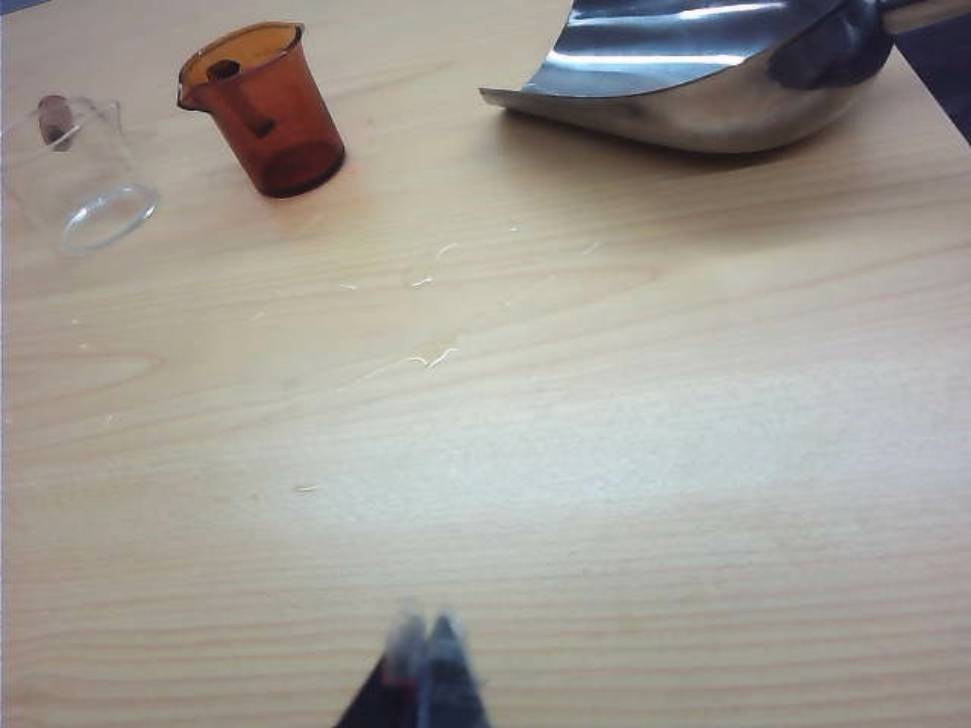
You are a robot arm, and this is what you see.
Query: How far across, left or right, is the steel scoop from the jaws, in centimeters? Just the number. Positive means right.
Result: +7
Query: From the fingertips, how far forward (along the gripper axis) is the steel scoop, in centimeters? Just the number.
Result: 19
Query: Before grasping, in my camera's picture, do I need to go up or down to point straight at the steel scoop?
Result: up
